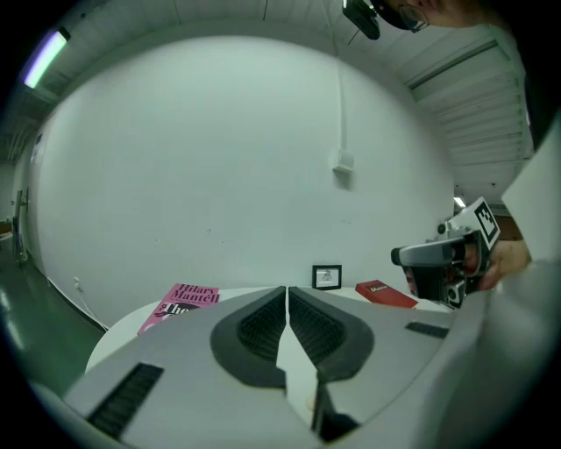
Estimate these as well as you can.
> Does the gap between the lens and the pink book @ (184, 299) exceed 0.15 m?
yes
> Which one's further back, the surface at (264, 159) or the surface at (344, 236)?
Between the surface at (264, 159) and the surface at (344, 236), the greater distance from the camera belongs to the surface at (344, 236).
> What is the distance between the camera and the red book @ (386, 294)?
The picture puts the red book @ (386, 294) at a depth of 0.453 m.
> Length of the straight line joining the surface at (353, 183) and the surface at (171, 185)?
The Euclidean distance from the surface at (353, 183) to the surface at (171, 185) measures 0.799 m.
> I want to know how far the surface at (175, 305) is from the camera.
In this image, the depth of the surface at (175, 305) is roughly 0.279 m.
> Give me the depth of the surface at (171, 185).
The surface at (171, 185) is at a depth of 0.426 m.
